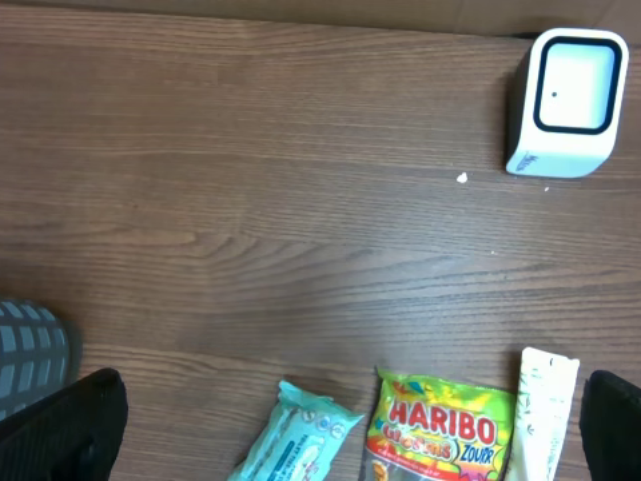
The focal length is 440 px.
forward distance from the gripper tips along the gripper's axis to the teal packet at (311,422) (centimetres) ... 21.0
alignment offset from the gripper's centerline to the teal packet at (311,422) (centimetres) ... left by 3.3; down by 24.8
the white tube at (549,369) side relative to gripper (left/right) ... right
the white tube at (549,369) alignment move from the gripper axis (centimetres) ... right by 18.8; down by 21.1
